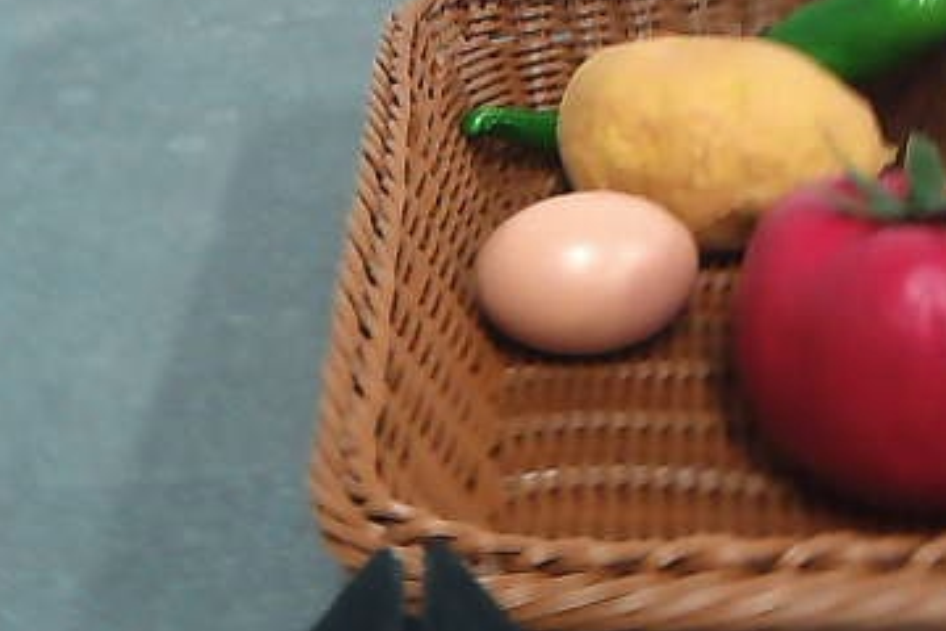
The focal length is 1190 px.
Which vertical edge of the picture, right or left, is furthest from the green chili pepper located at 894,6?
left
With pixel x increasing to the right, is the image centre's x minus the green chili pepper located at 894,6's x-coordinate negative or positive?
negative
